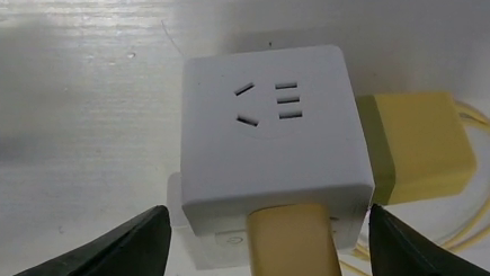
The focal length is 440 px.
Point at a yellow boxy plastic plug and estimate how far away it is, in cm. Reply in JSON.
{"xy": [422, 159], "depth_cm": 16.4}
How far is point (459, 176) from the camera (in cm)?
16.5
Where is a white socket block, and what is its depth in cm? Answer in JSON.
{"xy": [272, 135], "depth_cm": 14.0}
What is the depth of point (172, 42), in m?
0.186
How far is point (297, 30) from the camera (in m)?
0.187
